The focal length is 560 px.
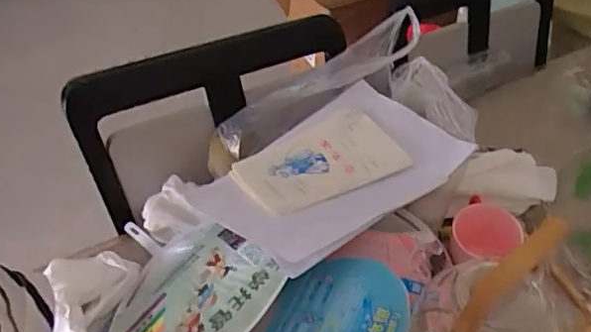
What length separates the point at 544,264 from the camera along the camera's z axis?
0.486 m

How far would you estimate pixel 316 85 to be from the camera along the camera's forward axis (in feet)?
2.474

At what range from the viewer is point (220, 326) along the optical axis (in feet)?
1.785

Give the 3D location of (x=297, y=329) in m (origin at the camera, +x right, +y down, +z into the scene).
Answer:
(0.004, 0.154, 0.534)

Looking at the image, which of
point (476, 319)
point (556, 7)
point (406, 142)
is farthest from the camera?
point (556, 7)

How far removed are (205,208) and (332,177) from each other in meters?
0.148

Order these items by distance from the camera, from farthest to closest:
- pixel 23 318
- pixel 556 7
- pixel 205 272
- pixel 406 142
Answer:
pixel 556 7 → pixel 406 142 → pixel 205 272 → pixel 23 318

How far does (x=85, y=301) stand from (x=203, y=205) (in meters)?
0.162

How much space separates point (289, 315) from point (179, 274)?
149 mm

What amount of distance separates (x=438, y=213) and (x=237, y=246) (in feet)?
0.857

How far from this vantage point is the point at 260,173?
69.5 centimetres

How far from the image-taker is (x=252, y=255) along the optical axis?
1.926 ft

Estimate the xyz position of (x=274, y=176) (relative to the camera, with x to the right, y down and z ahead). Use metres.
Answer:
(-0.023, 0.013, 0.689)

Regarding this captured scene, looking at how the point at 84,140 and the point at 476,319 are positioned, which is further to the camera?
the point at 84,140

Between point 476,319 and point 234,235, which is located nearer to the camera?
point 476,319

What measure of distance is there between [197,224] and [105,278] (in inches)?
4.59

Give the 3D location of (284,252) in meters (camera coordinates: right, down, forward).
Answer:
(-0.009, 0.083, 0.548)

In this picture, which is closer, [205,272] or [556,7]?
[205,272]

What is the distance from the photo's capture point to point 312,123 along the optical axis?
75.6 centimetres

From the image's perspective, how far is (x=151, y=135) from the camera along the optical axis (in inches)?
32.91

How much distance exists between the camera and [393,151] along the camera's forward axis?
69.3cm

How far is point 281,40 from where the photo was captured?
780 millimetres

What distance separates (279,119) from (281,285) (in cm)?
29.4
